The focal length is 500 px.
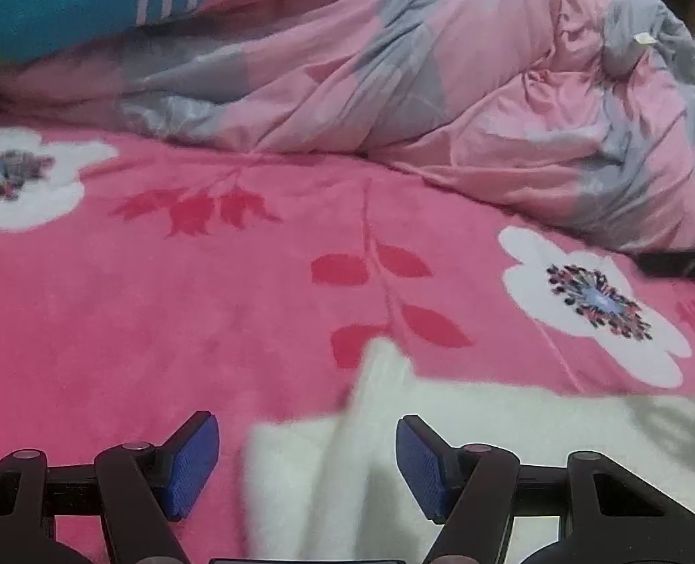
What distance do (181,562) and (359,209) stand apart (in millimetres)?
417

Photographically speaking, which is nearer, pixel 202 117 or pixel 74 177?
pixel 74 177

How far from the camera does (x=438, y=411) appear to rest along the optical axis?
203mm

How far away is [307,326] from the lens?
28.2 cm

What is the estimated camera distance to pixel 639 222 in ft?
1.873

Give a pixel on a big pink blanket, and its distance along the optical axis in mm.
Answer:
(104, 295), 249 mm

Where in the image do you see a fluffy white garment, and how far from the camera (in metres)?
(539,426), 0.217 metres

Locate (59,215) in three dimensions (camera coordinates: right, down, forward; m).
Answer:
(-0.203, -0.050, 0.311)

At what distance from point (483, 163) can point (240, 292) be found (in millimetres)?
384

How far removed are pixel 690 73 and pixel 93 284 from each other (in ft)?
3.283

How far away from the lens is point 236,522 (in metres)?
0.156

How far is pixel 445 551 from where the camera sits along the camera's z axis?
0.065 metres

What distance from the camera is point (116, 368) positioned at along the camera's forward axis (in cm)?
20.5

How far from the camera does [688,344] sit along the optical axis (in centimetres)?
43.4

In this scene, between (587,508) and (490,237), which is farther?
(490,237)

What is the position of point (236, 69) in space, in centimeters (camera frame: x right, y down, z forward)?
(-11.2, -22.5, 48.5)

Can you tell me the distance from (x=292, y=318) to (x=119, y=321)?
0.097m

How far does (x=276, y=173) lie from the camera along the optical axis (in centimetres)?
47.2

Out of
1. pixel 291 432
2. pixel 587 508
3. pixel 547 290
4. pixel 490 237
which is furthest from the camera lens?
pixel 490 237
